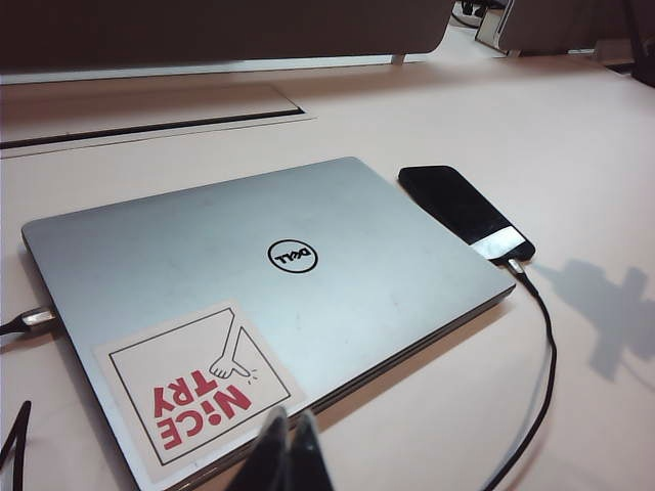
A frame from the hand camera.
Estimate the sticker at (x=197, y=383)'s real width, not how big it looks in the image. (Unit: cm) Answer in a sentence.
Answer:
To fit around the sticker at (x=197, y=383), the fingers should spread 9 cm.
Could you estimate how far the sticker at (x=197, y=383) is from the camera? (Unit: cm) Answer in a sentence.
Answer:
Along the camera's viewing axis, the sticker at (x=197, y=383) is 27 cm out.
